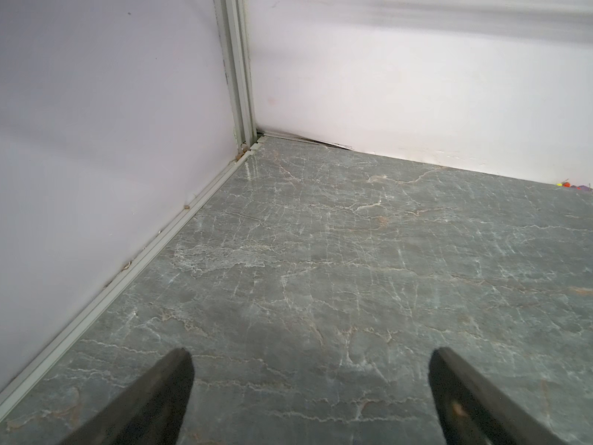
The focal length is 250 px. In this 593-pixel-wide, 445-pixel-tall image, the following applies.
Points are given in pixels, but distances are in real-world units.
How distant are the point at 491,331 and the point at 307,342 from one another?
15.4 cm

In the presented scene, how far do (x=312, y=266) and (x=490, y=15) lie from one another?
367 mm

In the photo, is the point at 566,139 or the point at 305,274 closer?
the point at 305,274

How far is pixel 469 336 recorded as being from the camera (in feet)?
0.66

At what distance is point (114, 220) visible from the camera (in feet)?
0.92

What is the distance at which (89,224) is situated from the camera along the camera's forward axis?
0.849ft

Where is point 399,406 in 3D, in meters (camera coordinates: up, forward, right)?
(-0.117, 0.169, 0.071)

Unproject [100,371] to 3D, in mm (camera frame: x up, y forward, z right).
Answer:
(-102, 191, -143)

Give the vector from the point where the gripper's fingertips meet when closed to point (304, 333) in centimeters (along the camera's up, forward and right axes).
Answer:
(-3.6, 11.0, 0.3)

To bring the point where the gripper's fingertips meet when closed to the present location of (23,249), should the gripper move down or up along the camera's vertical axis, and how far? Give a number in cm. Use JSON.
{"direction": "up", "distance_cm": 2.9}

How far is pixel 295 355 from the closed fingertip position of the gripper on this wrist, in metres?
0.11

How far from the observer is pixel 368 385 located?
0.584ft

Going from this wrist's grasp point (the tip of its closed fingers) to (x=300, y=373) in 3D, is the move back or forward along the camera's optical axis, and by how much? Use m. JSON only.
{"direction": "forward", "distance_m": 0.089}

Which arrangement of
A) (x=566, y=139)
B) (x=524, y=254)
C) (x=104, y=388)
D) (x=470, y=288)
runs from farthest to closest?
(x=566, y=139)
(x=524, y=254)
(x=470, y=288)
(x=104, y=388)

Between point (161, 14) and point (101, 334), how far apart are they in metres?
0.32

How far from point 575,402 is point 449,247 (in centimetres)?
13.9

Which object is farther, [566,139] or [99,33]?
[566,139]

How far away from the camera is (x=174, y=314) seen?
220 millimetres

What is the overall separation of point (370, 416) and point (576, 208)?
37.6 cm

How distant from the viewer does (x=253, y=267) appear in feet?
0.83

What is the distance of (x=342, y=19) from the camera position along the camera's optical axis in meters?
0.35

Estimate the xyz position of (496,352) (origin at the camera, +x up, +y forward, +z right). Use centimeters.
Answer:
(-9.6, 19.1, 15.8)

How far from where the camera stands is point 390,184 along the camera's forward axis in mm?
353

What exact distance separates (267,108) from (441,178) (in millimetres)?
316

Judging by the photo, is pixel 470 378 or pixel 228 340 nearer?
pixel 470 378

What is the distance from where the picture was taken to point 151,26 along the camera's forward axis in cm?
28.3

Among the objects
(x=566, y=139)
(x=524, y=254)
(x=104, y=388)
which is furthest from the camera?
(x=566, y=139)
